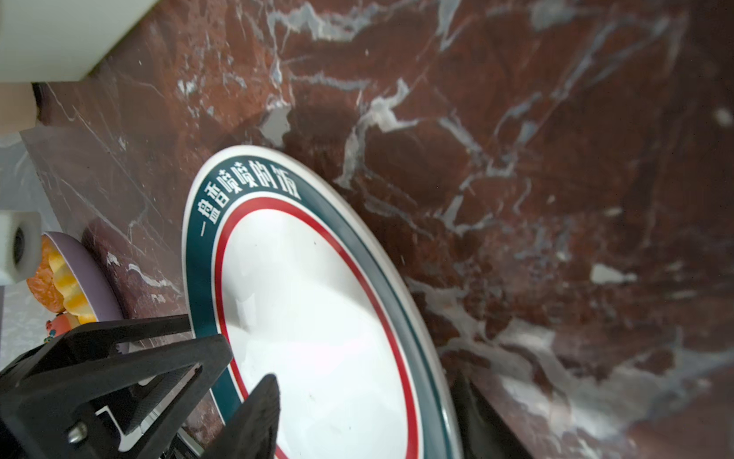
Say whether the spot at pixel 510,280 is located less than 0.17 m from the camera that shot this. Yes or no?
Yes
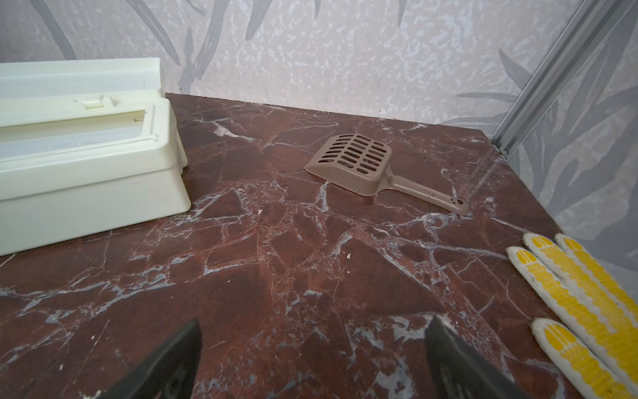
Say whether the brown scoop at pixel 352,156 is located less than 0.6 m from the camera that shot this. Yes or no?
Yes
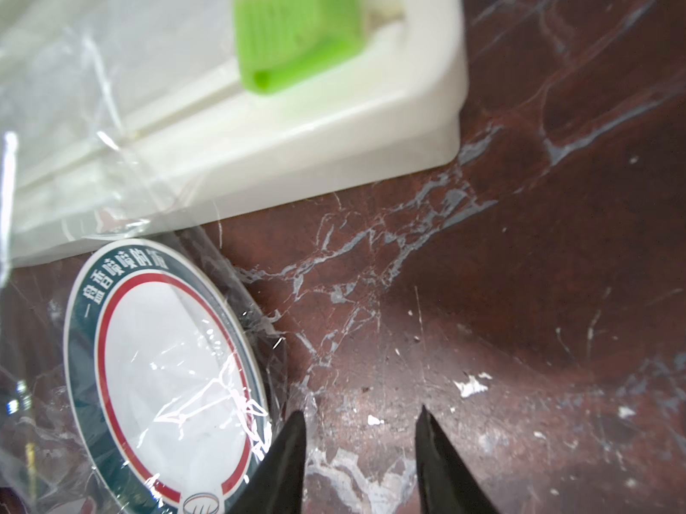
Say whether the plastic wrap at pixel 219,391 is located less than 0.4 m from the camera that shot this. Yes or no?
Yes
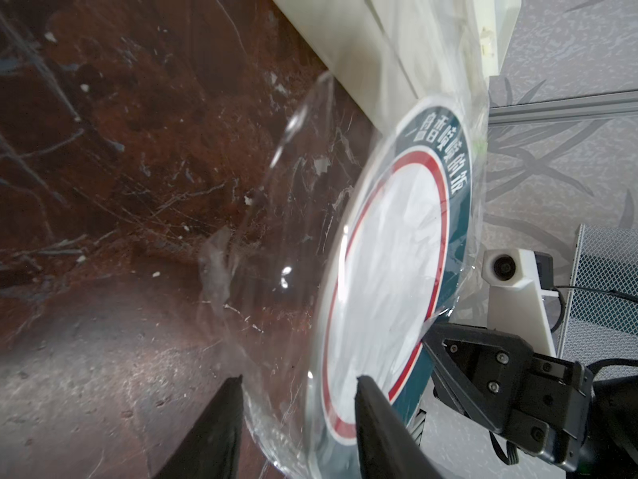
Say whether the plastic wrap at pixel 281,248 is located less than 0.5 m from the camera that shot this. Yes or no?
Yes
